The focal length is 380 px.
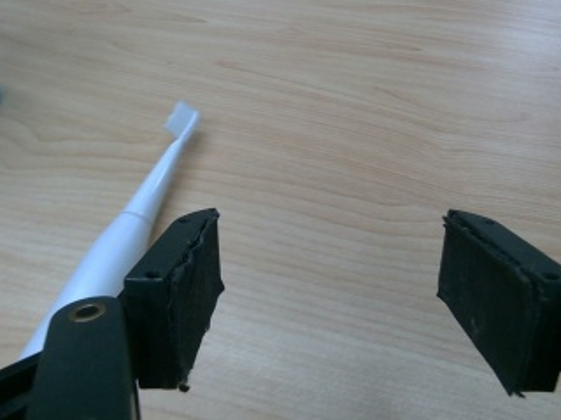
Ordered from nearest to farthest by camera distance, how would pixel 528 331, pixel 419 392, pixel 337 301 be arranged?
pixel 528 331 → pixel 419 392 → pixel 337 301

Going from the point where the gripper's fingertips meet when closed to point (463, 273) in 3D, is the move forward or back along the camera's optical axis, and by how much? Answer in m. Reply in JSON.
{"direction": "back", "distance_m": 0.024}

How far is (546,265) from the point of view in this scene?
0.069 metres

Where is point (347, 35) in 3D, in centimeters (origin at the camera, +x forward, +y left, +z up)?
(29.7, -5.3, 13.8)

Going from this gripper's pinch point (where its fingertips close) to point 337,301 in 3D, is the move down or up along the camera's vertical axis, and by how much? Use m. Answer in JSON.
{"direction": "down", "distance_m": 0.034}

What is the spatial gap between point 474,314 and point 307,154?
150 millimetres

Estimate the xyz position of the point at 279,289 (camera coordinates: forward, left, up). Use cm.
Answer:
(17.1, 0.0, -3.6)

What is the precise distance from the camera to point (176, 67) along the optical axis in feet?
0.923

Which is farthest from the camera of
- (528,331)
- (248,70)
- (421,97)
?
(248,70)

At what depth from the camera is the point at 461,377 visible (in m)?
0.144

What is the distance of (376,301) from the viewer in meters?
0.165

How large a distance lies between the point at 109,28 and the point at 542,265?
0.352 metres

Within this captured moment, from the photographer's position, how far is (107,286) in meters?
0.158

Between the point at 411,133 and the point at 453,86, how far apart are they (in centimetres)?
6.0

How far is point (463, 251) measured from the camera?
88 millimetres

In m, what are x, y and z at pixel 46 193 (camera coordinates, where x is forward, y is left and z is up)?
(0.214, 0.128, 0.009)

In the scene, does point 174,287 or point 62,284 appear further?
point 62,284

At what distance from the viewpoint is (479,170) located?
0.681 ft

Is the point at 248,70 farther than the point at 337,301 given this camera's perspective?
Yes

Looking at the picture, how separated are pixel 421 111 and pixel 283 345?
0.171 meters

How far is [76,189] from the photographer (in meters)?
0.214

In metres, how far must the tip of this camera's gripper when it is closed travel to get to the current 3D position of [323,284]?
0.066

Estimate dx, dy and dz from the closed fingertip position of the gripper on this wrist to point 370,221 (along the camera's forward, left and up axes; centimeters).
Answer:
(7.9, -3.2, 0.1)

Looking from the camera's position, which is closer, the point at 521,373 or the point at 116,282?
the point at 521,373

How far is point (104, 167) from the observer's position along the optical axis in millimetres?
224

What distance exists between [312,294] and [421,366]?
0.172 feet

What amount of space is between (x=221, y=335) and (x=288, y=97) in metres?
0.161
